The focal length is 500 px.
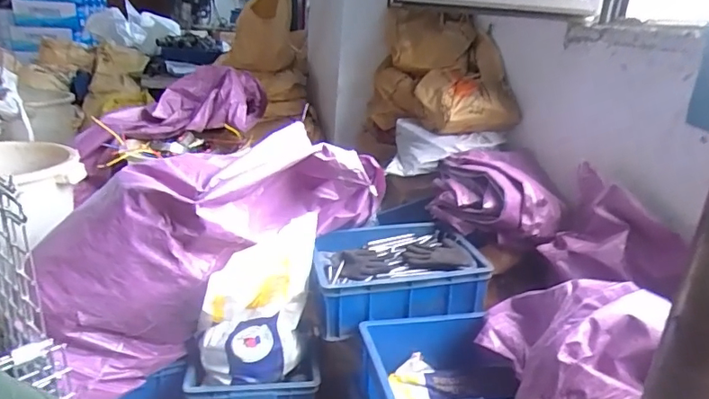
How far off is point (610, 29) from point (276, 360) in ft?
3.806

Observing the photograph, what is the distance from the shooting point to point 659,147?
1180 mm

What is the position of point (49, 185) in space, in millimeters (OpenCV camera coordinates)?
(-832, -38, 1366)

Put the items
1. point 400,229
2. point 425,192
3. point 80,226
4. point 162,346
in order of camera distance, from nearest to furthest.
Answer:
1. point 80,226
2. point 162,346
3. point 400,229
4. point 425,192

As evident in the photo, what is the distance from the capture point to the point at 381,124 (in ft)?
6.032

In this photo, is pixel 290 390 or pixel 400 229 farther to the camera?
pixel 400 229

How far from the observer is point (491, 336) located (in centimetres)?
100.2

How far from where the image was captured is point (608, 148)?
132.2cm

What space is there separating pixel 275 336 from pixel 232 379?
0.421 feet

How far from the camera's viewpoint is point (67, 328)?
0.967 m

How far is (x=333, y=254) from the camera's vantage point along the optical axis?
4.238ft

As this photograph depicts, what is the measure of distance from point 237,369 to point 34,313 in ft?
1.354

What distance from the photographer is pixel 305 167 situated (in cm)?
111.2

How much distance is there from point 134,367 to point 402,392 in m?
0.566

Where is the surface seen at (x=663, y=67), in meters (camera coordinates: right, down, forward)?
(0.694, -0.296, 1.122)

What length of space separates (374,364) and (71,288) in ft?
2.006

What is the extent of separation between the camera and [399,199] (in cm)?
162.8

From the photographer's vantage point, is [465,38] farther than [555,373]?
Yes

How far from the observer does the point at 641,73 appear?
118.3 cm

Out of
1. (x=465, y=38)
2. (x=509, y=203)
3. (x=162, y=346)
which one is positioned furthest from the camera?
(x=465, y=38)

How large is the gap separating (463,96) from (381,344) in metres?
0.848

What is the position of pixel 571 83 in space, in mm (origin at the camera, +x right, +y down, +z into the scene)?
(603, -324, 1388)

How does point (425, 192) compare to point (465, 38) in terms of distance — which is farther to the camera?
point (465, 38)
